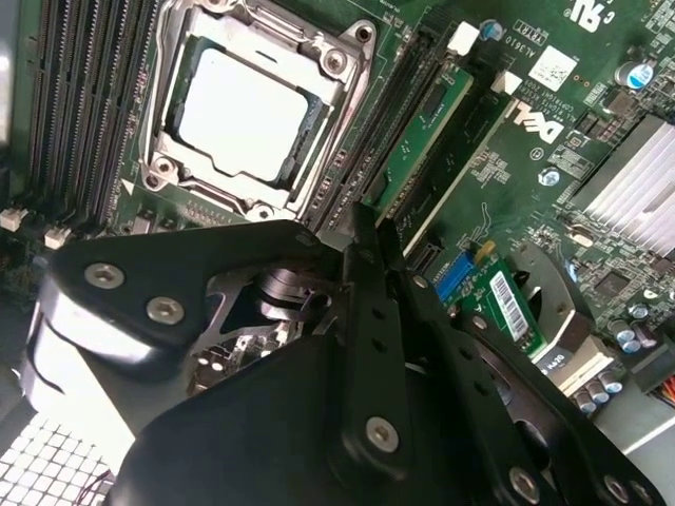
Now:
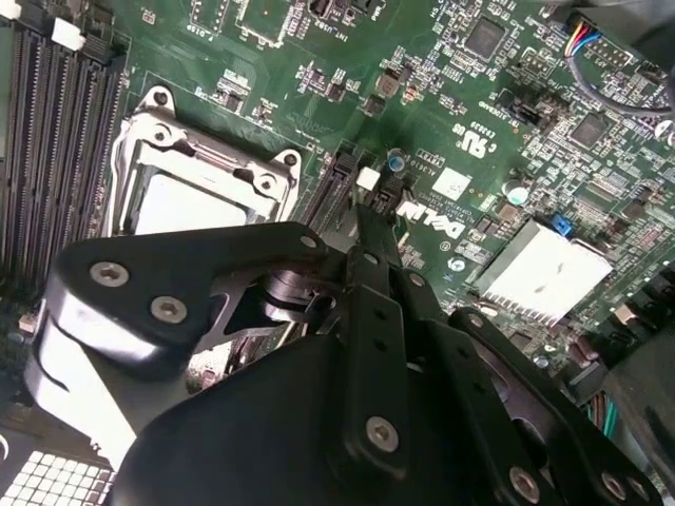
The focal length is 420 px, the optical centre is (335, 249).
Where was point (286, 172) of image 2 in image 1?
[358, 50]
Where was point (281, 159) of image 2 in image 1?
[352, 33]
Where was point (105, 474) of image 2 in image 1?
hidden
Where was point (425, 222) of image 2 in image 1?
[516, 121]
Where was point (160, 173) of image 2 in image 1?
[213, 47]
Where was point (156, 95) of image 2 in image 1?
out of view
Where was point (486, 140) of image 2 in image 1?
[602, 7]
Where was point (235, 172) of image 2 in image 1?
[299, 47]
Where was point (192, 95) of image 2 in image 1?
out of view
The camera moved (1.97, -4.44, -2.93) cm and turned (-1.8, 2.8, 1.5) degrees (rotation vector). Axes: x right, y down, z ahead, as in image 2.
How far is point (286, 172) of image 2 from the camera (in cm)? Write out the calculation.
Match in image 1: (358, 50)
Lens distortion: small
With the camera's turn undone = (358, 50) rotated by (1.8, -2.8, -1.5) degrees = (332, 34)
Shift in y = 34 − 172 = -138 px
Pixels from centre = 34 − 249 = -215 px
Depth = (focal length × move down − pixels from centre × move ahead) / shift = (420 × (-4.44) − (-215) × (-2.93)) / (-138) = (-1864.8 − 629.95) / (-138) = -2494.75 / (-138) = 18.1 cm
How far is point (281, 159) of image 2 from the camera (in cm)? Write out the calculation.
Match in image 1: (352, 33)
Lens distortion: small
With the camera's turn undone = (352, 33) rotated by (1.8, -2.8, -1.5) degrees = (326, 16)
Shift in y = 16 − 159 = -143 px
Pixels from centre = 16 − 249 = -233 px
Depth = (focal length × move down − pixels from centre × move ahead) / shift = (420 × (-4.44) − (-233) × (-2.93)) / (-143) = (-1864.8 − 682.69) / (-143) = -2547.49 / (-143) = 17.8 cm
